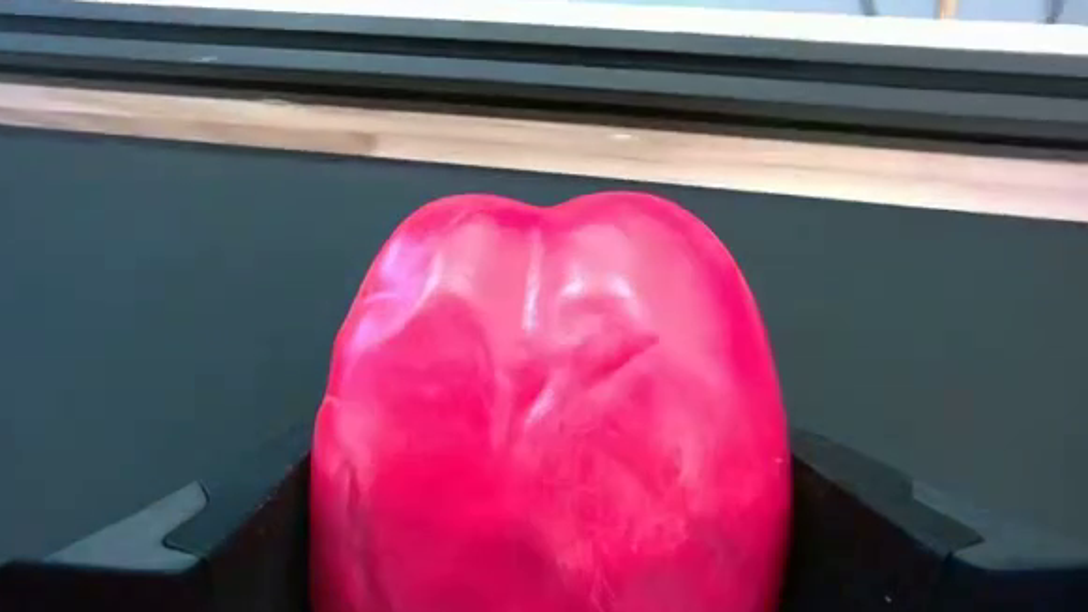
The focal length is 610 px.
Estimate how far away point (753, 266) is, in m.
0.177
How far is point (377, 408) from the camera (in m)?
0.076
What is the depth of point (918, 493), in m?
0.071
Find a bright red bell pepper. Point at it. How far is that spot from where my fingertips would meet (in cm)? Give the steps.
Where the fingertips would meet: at (551, 441), depth: about 10.9 cm
Bright red bell pepper: at (549, 431), depth: about 7.3 cm
Forward = object depth - fingertip depth = 7.3 - 10.9 = -3.6 cm
Right of the fingertips: about -0.4 cm
Down from the fingertips: about -0.7 cm
Distance = sqrt(forward^2 + right^2 + down^2) = sqrt((-3.6)^2 + (-0.4)^2 + (-0.7)^2) = 3.7 cm
